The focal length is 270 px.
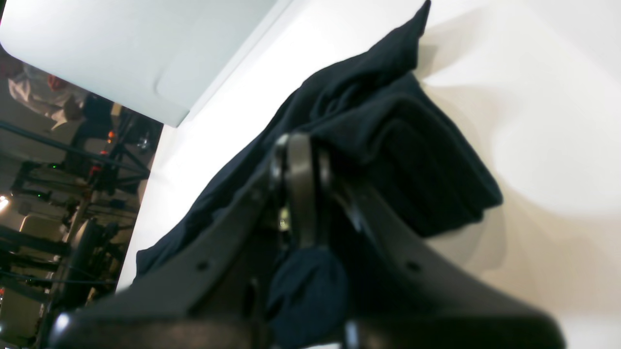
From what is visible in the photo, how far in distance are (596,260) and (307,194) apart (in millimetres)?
139

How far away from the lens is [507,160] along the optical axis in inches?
6.31

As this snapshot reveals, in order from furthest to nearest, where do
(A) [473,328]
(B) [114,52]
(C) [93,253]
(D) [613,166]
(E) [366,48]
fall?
1. (C) [93,253]
2. (B) [114,52]
3. (E) [366,48]
4. (D) [613,166]
5. (A) [473,328]

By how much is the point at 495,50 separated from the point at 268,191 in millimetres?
203

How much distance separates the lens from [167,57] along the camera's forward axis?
0.614 m

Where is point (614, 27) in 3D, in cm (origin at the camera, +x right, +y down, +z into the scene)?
(17.2, -8.3, 14.6)

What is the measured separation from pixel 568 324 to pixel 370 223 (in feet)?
0.406

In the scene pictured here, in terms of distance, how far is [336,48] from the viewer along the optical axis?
338 mm

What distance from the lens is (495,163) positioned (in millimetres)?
164

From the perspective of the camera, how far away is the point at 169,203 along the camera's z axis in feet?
1.890

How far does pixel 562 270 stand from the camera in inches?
4.98

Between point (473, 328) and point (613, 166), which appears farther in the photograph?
point (613, 166)

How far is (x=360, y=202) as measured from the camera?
0.266ft

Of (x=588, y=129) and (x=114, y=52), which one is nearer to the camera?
(x=588, y=129)

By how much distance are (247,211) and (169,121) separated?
811mm

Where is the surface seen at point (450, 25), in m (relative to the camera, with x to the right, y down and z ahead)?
(0.119, -0.128, 0.226)

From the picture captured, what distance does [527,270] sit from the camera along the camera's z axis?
135 millimetres

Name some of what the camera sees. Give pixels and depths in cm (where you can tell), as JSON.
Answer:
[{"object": "black fabric", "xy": [412, 146]}, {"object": "table", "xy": [558, 121], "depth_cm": 14.9}]
